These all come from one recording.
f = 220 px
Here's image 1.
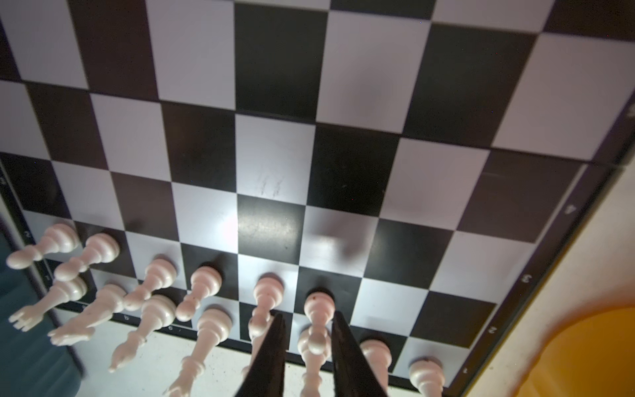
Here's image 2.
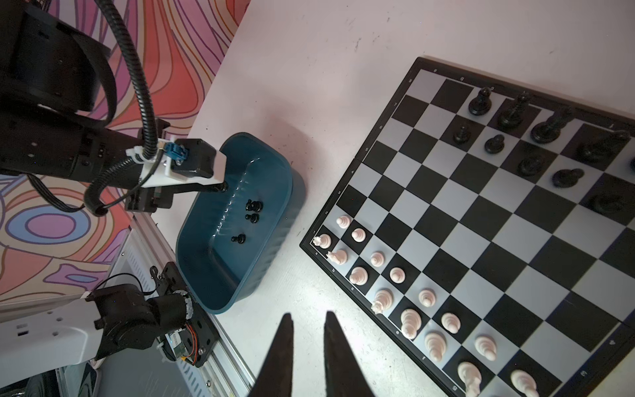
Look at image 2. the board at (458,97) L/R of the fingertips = right
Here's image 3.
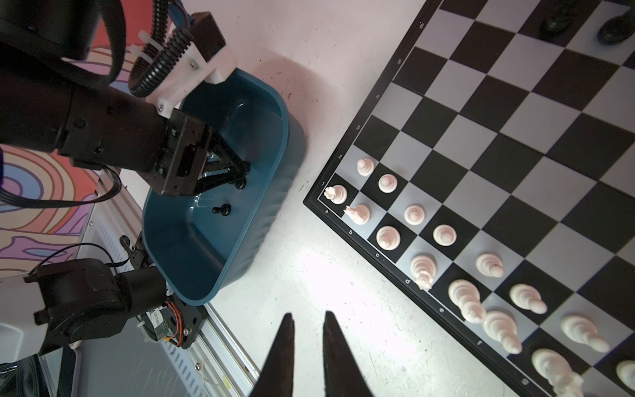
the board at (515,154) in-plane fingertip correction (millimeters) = right: 160, up: 39
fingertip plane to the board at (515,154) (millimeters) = 100
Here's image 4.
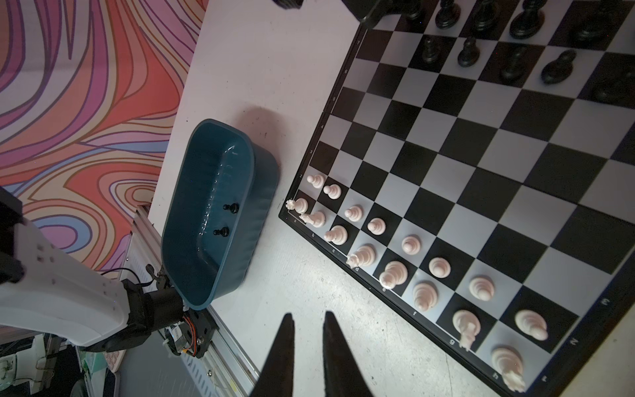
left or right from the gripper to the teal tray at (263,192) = left
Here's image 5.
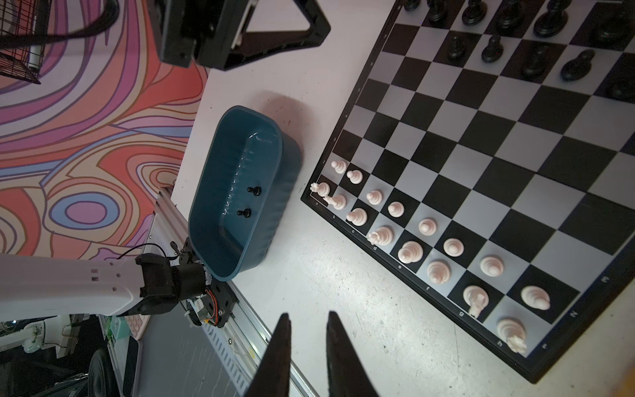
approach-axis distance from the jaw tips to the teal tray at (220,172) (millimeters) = 331
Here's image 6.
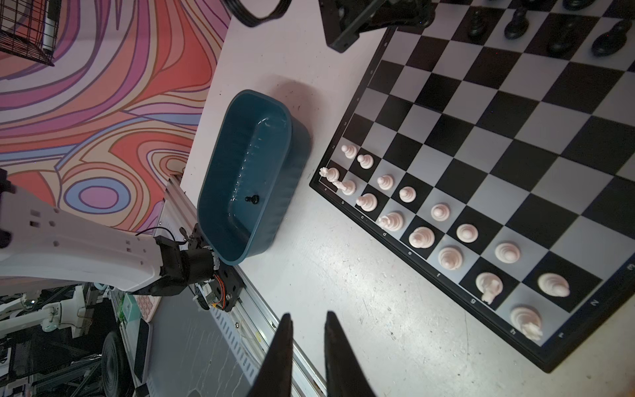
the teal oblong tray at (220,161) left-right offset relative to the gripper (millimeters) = left: 153
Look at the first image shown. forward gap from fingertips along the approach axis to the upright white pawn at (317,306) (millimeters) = 15
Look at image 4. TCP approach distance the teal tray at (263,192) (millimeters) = 213
